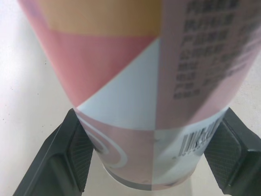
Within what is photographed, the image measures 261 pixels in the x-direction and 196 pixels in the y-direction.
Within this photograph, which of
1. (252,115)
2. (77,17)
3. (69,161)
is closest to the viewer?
(77,17)

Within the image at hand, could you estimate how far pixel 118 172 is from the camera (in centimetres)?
6.8

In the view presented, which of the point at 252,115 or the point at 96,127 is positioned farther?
the point at 252,115

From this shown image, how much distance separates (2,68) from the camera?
13.8cm

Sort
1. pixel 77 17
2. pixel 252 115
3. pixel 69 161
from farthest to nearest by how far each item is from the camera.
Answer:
pixel 252 115 → pixel 69 161 → pixel 77 17

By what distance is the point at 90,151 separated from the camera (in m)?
0.073

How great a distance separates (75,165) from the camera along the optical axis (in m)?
0.061

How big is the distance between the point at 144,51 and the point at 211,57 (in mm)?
18

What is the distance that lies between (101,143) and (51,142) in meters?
0.019

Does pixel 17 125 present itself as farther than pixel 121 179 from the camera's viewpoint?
Yes

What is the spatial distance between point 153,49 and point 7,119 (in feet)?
0.413

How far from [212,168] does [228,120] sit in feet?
0.077

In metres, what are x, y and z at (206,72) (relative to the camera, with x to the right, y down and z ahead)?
(0.021, -0.007, 0.045)

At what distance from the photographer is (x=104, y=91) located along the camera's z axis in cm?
4.9

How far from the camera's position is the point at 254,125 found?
0.340 feet

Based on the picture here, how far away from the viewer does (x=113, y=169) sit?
0.070 metres

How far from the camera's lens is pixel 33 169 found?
0.054 metres

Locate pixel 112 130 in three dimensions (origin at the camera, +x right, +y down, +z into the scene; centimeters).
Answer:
(-0.6, 1.1, 5.4)

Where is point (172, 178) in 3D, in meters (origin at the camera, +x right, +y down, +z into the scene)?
(0.017, 0.034, 0.068)

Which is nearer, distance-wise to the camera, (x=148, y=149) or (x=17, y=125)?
(x=148, y=149)

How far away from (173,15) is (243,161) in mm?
54

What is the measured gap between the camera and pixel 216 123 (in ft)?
0.193
